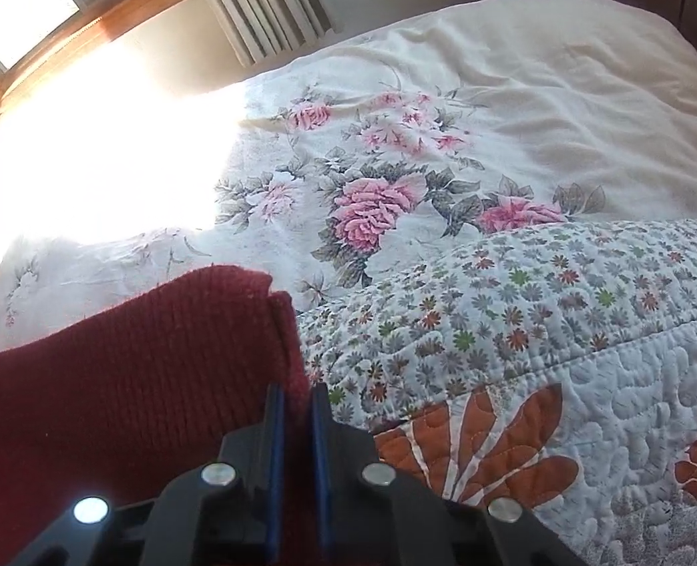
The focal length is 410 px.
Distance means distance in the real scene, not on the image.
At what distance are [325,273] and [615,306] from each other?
0.385m

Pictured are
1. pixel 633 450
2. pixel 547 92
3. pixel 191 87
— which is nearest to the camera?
pixel 633 450

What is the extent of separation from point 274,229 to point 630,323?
533mm

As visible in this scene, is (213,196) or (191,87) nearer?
(213,196)

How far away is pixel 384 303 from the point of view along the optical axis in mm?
323

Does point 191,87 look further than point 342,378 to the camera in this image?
Yes

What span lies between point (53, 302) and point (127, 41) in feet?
3.932

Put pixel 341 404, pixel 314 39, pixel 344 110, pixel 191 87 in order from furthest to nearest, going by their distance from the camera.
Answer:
pixel 191 87 → pixel 314 39 → pixel 344 110 → pixel 341 404

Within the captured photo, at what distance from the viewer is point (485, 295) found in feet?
0.869

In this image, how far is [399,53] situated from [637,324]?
29.05 inches

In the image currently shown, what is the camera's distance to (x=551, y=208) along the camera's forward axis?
18.45 inches

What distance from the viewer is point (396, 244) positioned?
51.8 cm

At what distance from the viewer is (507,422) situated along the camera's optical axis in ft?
0.739

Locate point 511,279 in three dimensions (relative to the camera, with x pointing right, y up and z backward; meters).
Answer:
(0.112, 0.003, -0.265)

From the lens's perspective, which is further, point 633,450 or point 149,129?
point 149,129

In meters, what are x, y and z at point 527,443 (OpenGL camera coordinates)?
(0.111, -0.095, -0.218)

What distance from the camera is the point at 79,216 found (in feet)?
3.088

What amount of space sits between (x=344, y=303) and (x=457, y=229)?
19.7cm

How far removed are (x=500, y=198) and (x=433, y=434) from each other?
35.6cm

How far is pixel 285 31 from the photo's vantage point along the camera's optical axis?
1.284 metres

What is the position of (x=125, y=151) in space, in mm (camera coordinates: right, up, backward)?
(-643, 396, -1036)

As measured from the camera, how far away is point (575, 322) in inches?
9.17

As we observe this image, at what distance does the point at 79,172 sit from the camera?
1.126 meters
